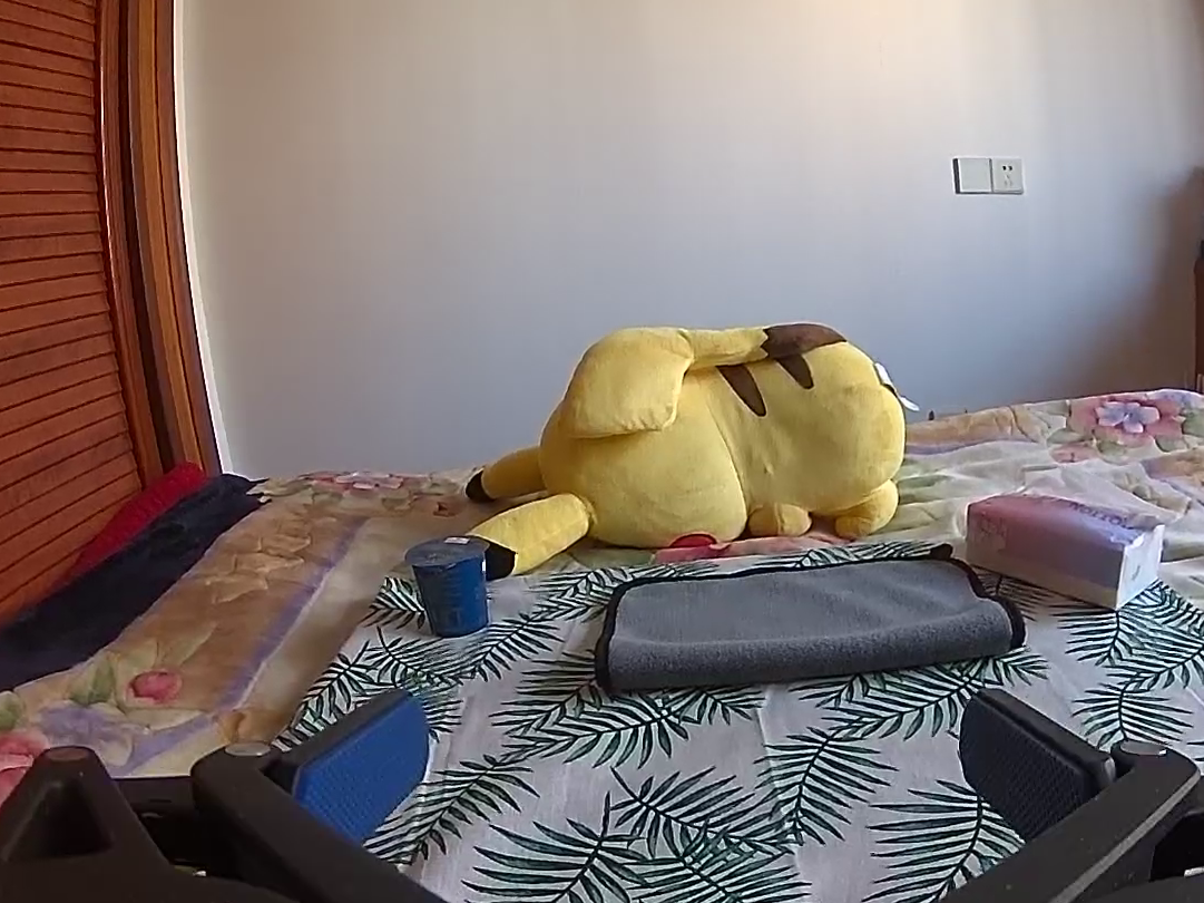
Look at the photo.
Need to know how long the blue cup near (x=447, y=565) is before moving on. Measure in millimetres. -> Estimated 77 mm.
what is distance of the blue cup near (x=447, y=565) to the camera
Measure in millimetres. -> Close to 616 mm.
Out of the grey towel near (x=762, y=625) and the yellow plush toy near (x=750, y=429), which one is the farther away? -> The yellow plush toy is more distant.
